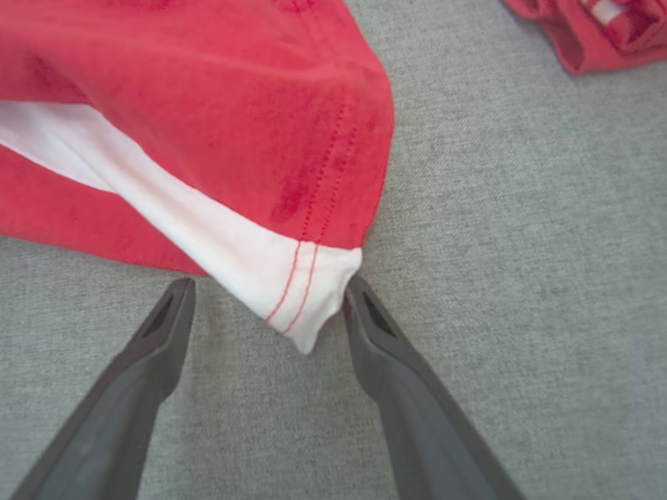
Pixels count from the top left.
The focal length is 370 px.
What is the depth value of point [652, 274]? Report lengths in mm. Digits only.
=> 112
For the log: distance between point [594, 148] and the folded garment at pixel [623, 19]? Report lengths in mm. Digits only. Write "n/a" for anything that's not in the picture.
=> 44
